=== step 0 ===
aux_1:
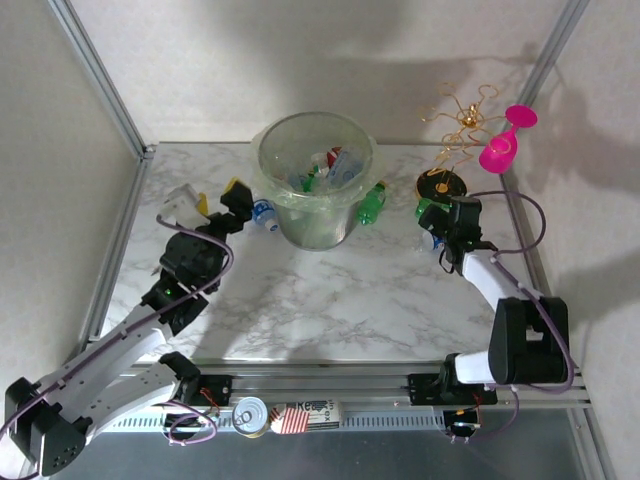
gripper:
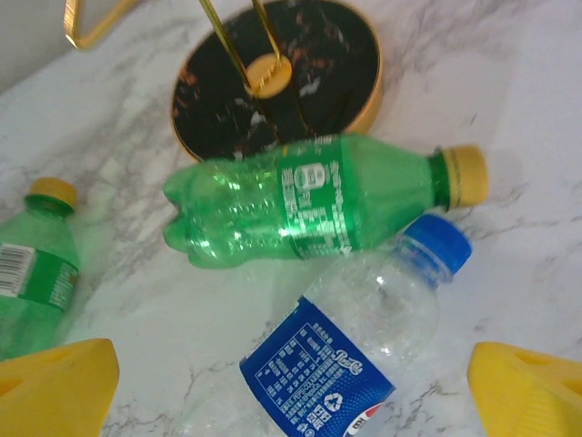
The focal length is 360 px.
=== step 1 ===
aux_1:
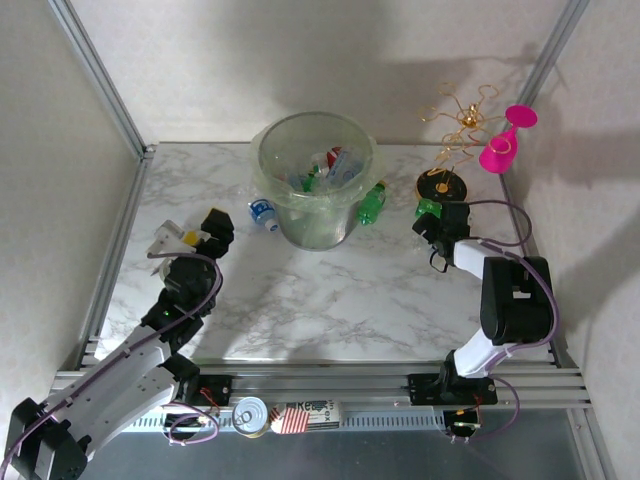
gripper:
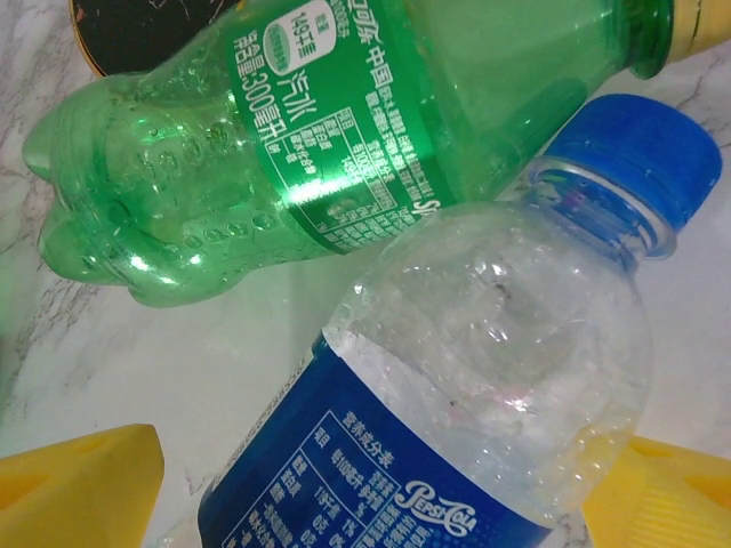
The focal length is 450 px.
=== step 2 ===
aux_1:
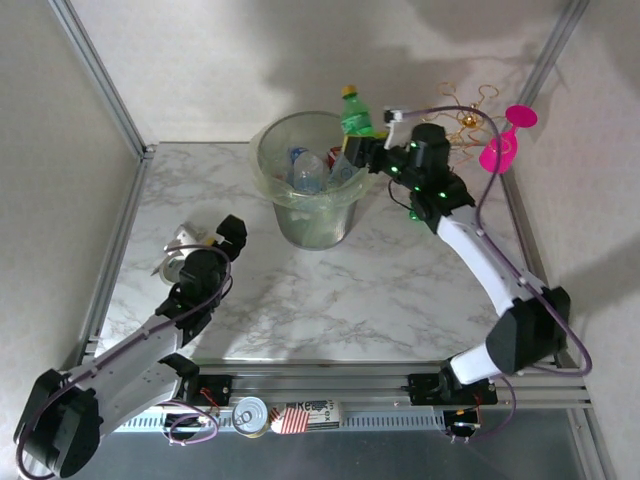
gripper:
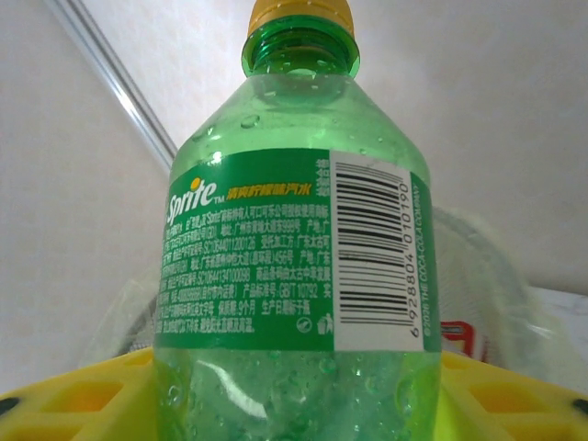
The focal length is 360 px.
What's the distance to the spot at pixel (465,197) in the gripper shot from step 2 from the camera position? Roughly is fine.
45 centimeters

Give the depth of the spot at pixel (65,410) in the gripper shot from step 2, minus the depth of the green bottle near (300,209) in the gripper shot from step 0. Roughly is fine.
-10 centimeters

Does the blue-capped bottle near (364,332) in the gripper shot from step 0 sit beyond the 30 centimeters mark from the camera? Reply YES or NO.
NO

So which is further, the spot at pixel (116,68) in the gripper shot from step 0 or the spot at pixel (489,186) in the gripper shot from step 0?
the spot at pixel (116,68) in the gripper shot from step 0

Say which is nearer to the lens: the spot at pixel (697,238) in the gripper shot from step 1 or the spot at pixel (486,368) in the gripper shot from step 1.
the spot at pixel (486,368) in the gripper shot from step 1

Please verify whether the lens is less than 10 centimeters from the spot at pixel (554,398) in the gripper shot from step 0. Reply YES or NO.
YES

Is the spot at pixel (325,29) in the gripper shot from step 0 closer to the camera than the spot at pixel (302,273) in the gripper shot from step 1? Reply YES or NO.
NO

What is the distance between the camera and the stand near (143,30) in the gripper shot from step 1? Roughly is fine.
16 centimeters

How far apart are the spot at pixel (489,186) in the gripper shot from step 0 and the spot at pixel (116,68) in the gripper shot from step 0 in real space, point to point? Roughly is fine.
33 centimeters

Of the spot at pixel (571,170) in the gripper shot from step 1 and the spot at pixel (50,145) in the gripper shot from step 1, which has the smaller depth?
the spot at pixel (571,170) in the gripper shot from step 1

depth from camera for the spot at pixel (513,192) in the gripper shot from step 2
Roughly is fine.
41 centimeters

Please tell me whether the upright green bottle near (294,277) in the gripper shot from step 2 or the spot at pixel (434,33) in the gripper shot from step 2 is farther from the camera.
the spot at pixel (434,33) in the gripper shot from step 2

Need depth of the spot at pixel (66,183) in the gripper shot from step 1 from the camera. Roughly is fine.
10 centimeters

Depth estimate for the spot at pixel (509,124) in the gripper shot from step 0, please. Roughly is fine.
21 centimeters

